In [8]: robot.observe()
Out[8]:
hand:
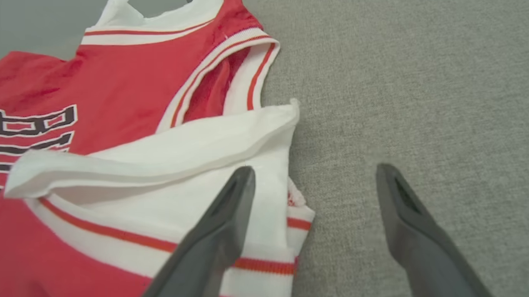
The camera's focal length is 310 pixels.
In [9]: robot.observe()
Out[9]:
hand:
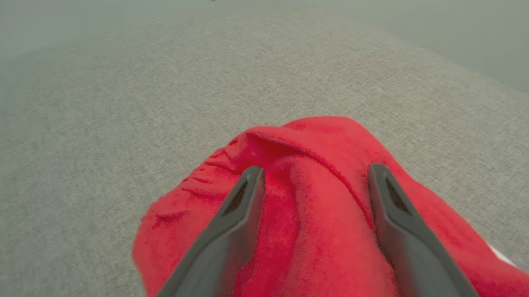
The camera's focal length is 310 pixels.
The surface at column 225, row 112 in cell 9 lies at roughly 23.9 cm from the camera.
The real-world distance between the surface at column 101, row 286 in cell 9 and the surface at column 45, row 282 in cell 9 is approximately 3.1 cm.
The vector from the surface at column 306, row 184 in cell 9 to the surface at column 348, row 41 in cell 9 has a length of 27.3 cm.
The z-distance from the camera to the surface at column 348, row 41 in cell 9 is 32.7 cm.
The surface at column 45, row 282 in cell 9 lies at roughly 16.5 cm from the camera.
